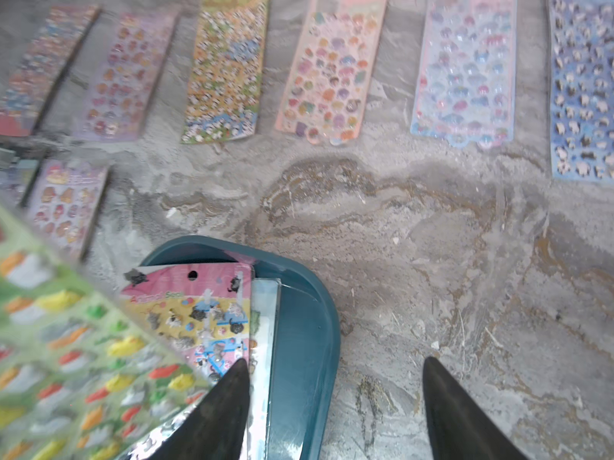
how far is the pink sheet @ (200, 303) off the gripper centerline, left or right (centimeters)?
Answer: Left: 11.7 centimeters
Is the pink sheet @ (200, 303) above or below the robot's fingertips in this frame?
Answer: Above
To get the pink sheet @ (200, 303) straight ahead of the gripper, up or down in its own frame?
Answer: Down
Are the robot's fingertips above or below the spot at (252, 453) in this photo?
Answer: Above
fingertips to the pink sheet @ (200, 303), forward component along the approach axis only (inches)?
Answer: 4.1 inches
